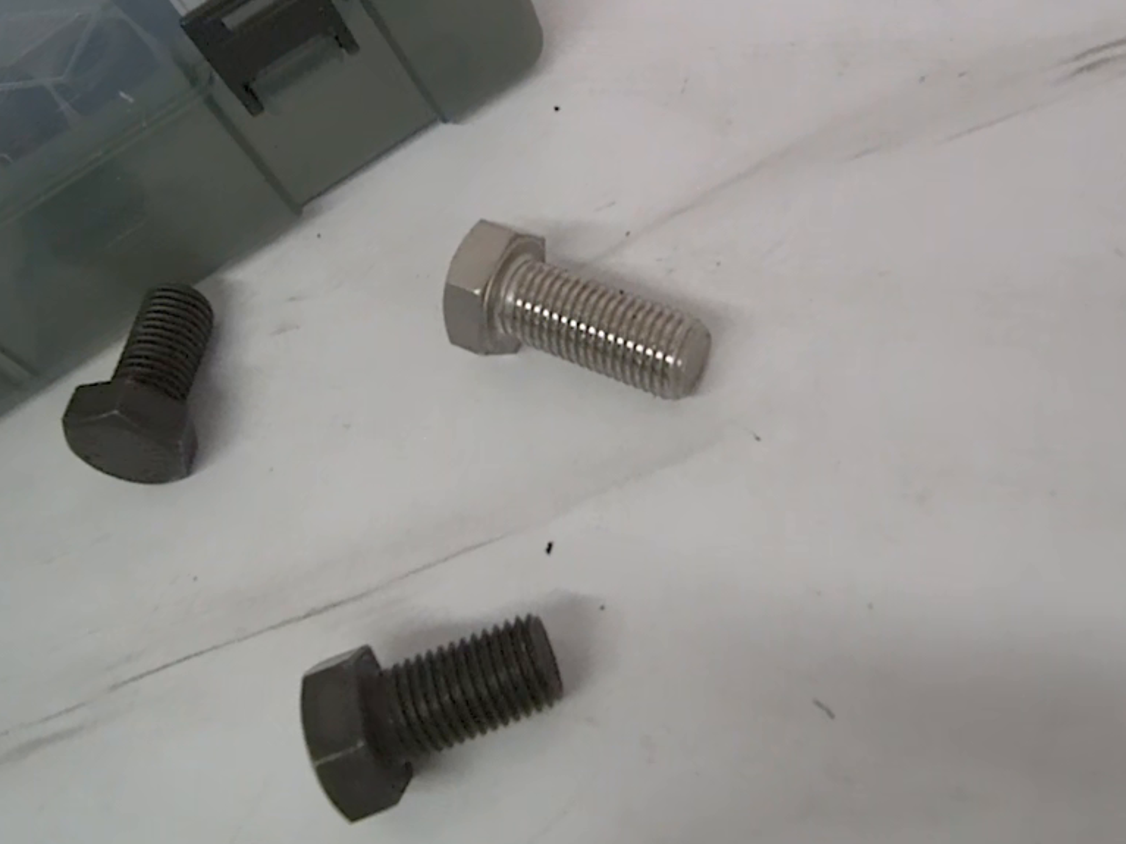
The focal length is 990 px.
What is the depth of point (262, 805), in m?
0.180
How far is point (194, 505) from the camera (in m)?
0.215
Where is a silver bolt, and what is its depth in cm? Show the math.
Location: (576, 311)
Opposite edges: (447, 273), (706, 368)
Apparent span = √((706 − 447)² + (368 − 273)²) = 276 px
Actual span ≈ 5.2 cm
Depth = focal length × actual span ÷ apparent span = 990 × 5.2 ÷ 276 = 18.7 cm
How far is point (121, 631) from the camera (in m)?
0.206
